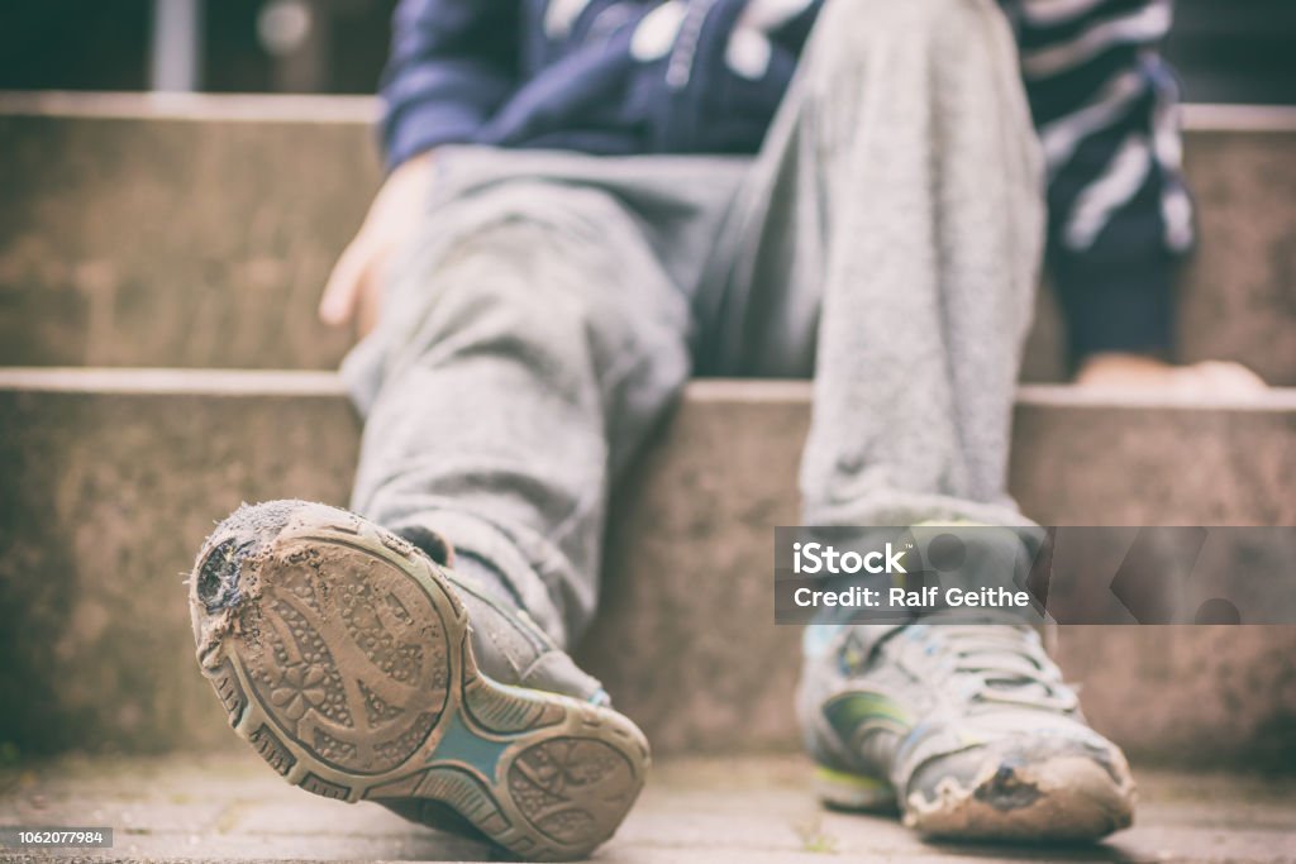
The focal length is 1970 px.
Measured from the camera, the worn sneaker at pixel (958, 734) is 71.9 cm away.
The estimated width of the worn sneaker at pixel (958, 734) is 8.2 cm.
